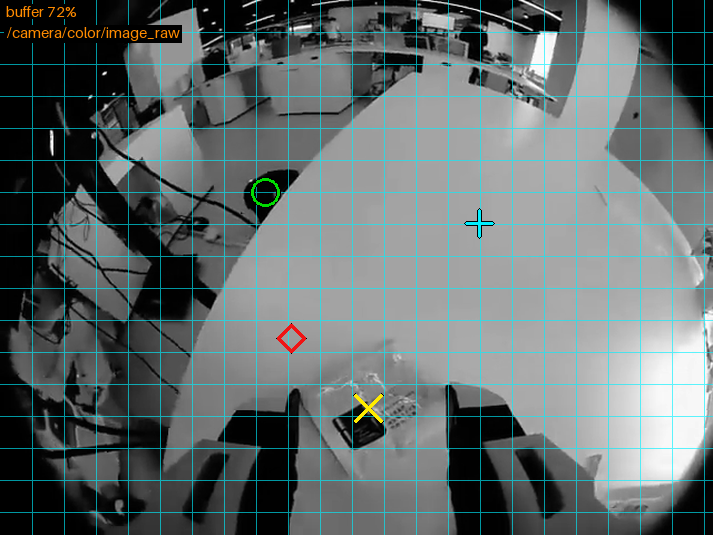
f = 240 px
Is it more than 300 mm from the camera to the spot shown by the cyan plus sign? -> No.
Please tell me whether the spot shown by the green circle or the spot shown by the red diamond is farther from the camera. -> The spot shown by the green circle.
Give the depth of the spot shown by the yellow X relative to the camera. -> 116 mm.
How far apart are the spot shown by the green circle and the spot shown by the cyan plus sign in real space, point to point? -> 1034 mm.
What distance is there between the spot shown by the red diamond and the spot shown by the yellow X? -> 63 mm.
